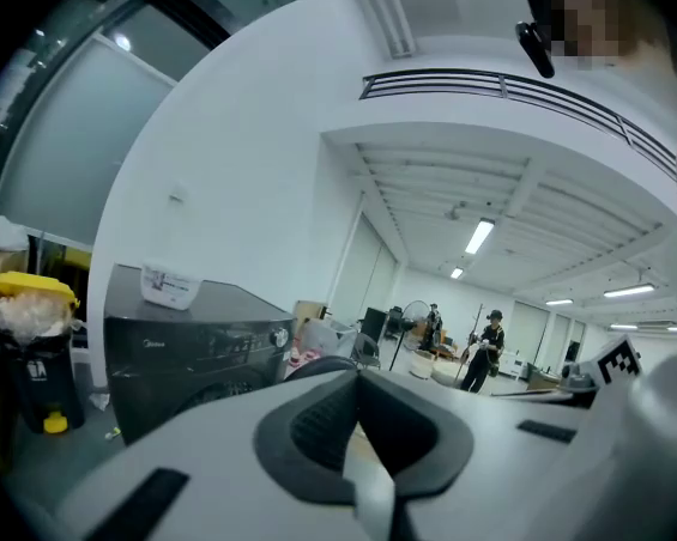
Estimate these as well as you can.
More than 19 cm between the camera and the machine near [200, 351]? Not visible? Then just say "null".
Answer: yes
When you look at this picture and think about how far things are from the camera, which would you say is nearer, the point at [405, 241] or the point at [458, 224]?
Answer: the point at [458, 224]
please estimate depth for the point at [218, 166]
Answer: about 96 cm
